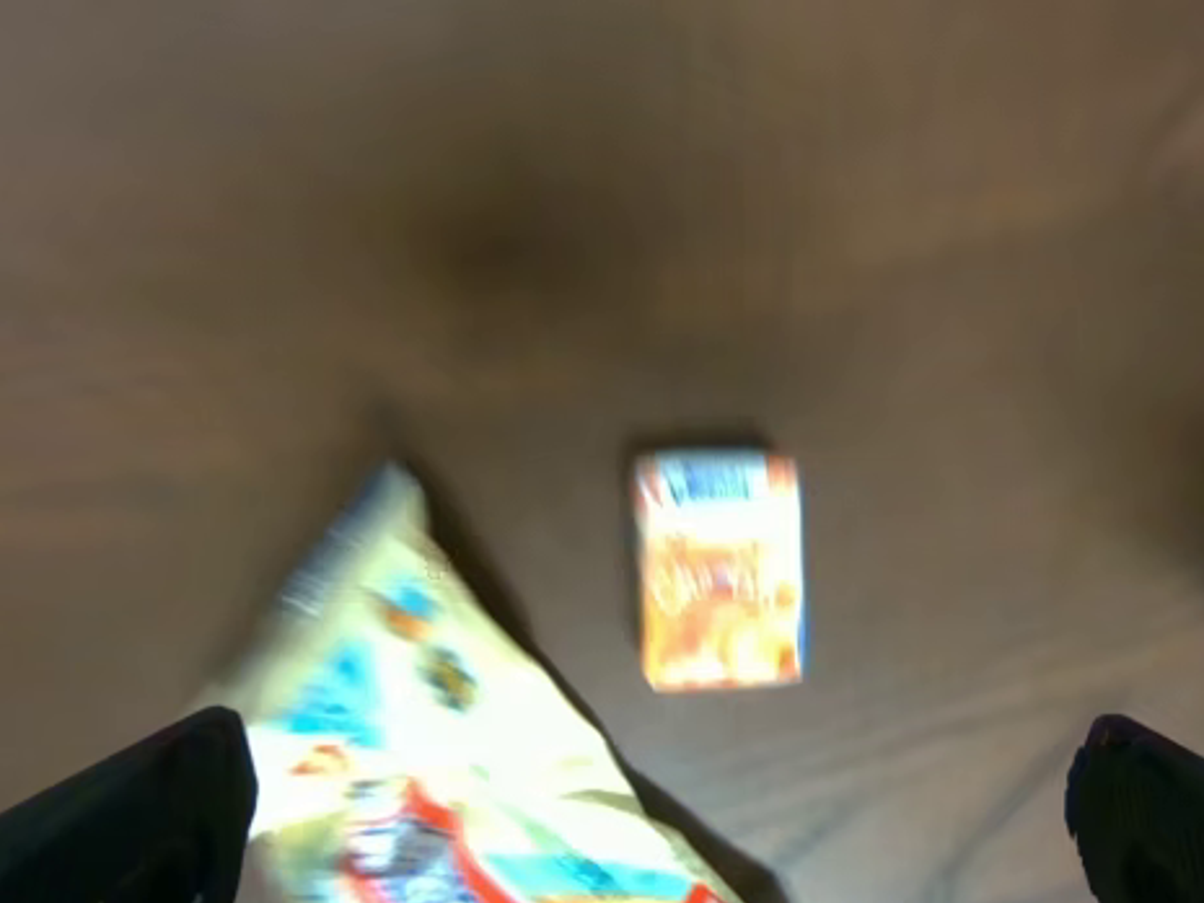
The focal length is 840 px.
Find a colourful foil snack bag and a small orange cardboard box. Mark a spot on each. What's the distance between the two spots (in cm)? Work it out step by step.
Colourful foil snack bag: at (436, 761), depth ≈ 25.0 cm
Small orange cardboard box: at (718, 570), depth ≈ 26.6 cm
Offset in the image plane ≈ 10.1 cm
Depth offset = 26.6 - 25.0 = 1.6 cm
Distance = √(offset in the image plane² + depth offset²) = √(10.1² + 1.6²) = 10.2 cm
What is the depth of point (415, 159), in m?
0.297
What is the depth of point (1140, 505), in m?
0.310
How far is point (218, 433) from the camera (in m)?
0.281
